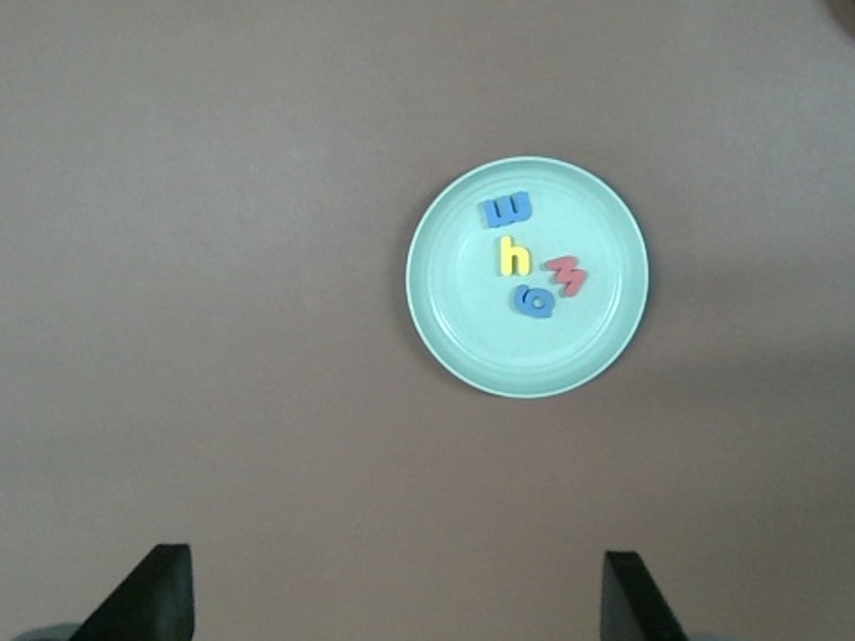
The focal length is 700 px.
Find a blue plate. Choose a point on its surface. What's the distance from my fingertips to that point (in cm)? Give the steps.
Where the fingertips would meet: pixel (398, 585), depth ≈ 16.4 cm
Blue plate: pixel (527, 273), depth ≈ 59.4 cm
Forward = object depth − fingertip depth = 59.4 − 16.4 = 43.0 cm
Right of the fingertips ≈ 8.3 cm
Down from the fingertips ≈ -10.3 cm
Straight-line distance = √(forward² + right² + down²) = √(43.0² + 8.3² + (-10.3)²) = 45.0 cm
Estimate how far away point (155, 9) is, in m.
0.583
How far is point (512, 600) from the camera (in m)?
0.641
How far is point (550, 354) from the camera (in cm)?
60.3
